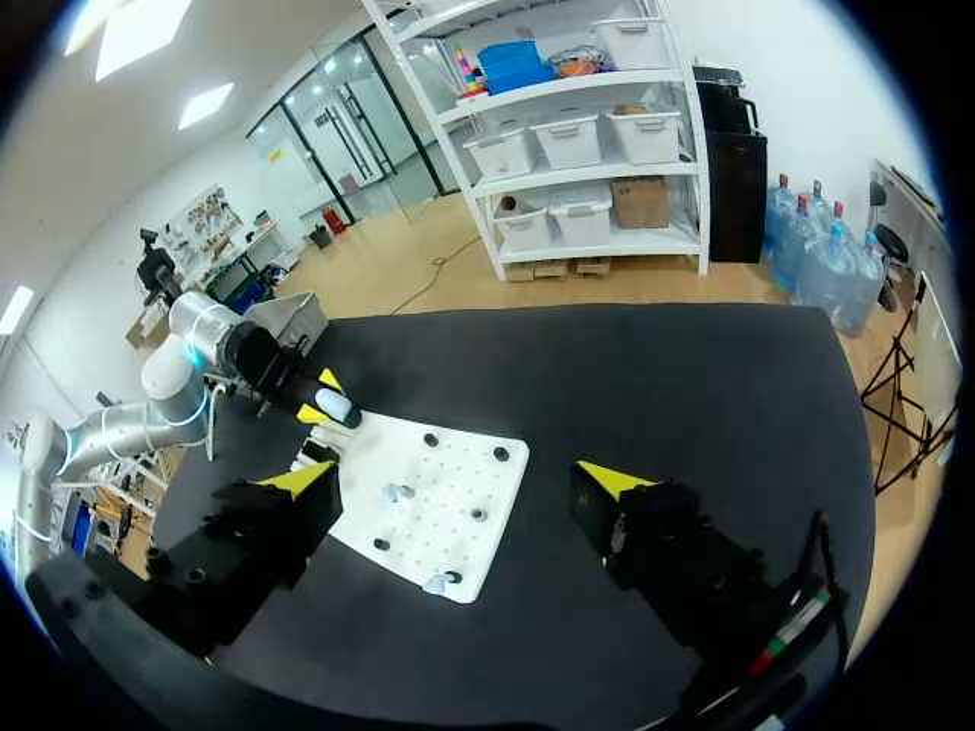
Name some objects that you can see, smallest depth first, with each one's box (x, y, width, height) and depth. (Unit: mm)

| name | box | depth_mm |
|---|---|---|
| white perforated board | [312, 413, 217, 190] | 285 |
| white plastic bin | [605, 108, 76, 56] | 896 |
| white plastic bin | [530, 108, 72, 61] | 1076 |
| white metal shelf | [472, 149, 227, 49] | 1093 |
| white plastic bin | [463, 120, 73, 58] | 1238 |
| white metal shelf | [500, 212, 201, 51] | 1279 |
| cardboard box | [611, 177, 59, 51] | 1299 |
| white plastic bin | [548, 183, 64, 65] | 1349 |
| white plastic bin | [492, 198, 63, 53] | 1538 |

